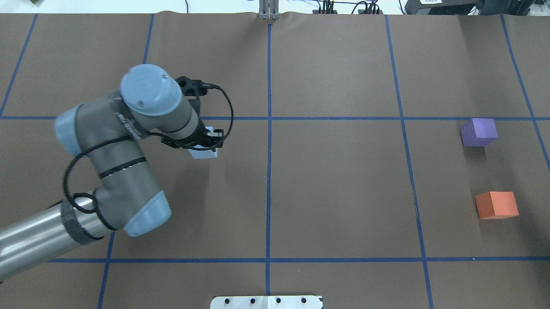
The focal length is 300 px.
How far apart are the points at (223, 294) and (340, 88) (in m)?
0.671
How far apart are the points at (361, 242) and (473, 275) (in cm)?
28.6
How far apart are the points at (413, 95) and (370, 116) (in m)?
0.160
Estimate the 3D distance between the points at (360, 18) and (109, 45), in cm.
84.6
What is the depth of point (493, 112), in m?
0.910
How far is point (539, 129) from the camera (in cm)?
89.5
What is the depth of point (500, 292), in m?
0.738
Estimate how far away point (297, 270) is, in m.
0.751
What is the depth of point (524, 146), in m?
0.876
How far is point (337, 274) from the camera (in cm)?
74.9
